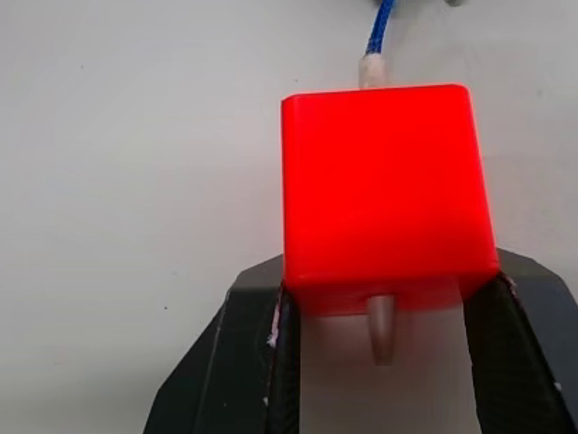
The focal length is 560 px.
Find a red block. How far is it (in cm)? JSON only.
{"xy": [386, 200], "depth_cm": 7.8}
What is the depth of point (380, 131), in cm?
8.1
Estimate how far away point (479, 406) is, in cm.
8.2
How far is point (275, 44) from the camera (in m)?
0.113
